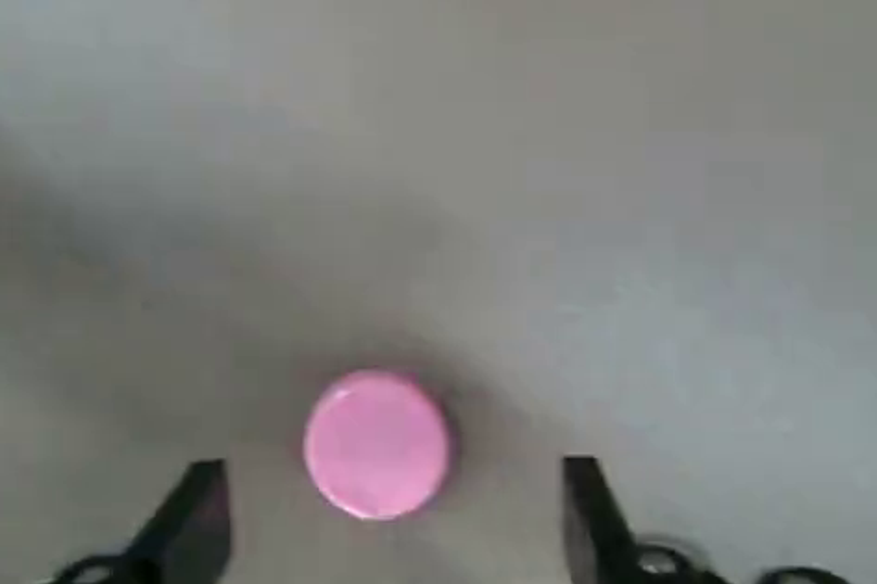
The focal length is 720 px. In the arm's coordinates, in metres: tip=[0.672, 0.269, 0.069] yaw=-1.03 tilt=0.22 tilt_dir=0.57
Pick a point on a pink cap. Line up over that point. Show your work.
Pink cap: pixel (379, 444)
Spot straight below the gripper: (412, 432)
Offset right in the picture ≈ -0.010 m
Offset up in the picture ≈ -0.003 m
Picture right, in the arm's axes = (cos(yaw), sin(yaw)) = (cos(-1.03), sin(-1.03)) = (0.515, -0.857)
Picture up, in the arm's axes = (-sin(yaw), cos(yaw)) = (0.857, 0.515)
Move = offset right · picture right + offset up · picture up = -0.010 · (0.515, -0.857) + (-0.003) · (0.857, 0.515) = (-0.008, 0.007) m
Target = tip + move = (0.672, 0.269) + (-0.008, 0.007) = (0.664, 0.276) m
Distance to move = √((-0.008)² + 0.007²) = 0.011 m
Lined up already (within 0.02 m)? 0.011 < 0.02, so yes
